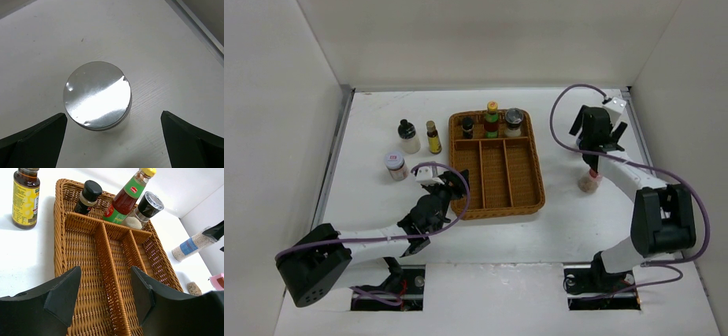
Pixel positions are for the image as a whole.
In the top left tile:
Am I to the right of the silver-lidded jar @ 97,95, meaning I should slide left?
=> Yes
